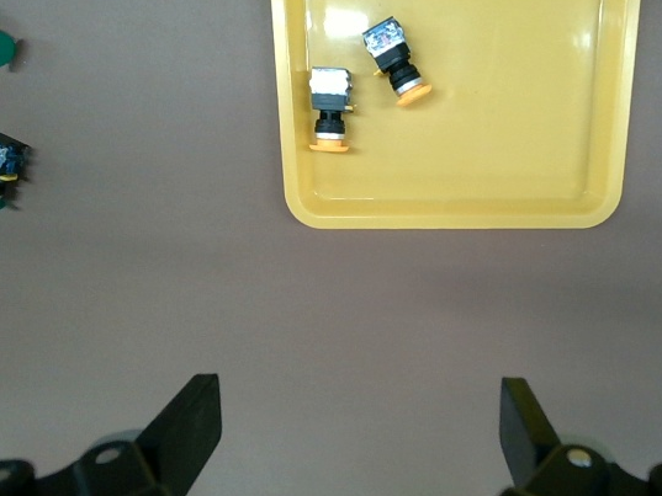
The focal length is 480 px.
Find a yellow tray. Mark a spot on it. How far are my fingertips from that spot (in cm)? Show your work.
Where the fingertips would meet: pixel (364, 388), depth ≈ 16.4 cm
Yellow tray: pixel (520, 25), depth ≈ 45.4 cm
Ahead = object depth − fingertip depth = 45.4 − 16.4 = 29.0 cm
Right of the fingertips ≈ 13.0 cm
Down from the fingertips ≈ -24.2 cm
Distance = √(ahead² + right² + down²) = √(29.0² + 13.0² + (-24.2)²) = 39.9 cm
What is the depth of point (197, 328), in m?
0.545
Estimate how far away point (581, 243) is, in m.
0.501
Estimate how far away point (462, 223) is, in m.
0.478
